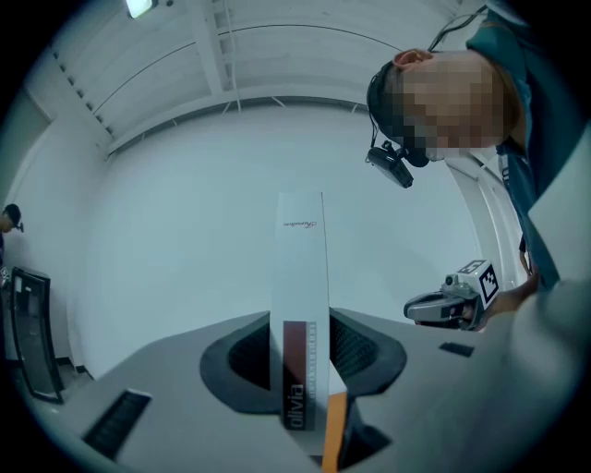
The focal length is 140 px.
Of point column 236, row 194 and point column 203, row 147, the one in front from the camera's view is point column 236, row 194.
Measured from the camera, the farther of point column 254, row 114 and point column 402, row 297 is point column 254, row 114.
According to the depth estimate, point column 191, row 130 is 35.7 inches from the camera.
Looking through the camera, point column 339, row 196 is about 27.9 inches away.
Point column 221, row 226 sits 25.1 inches from the camera.
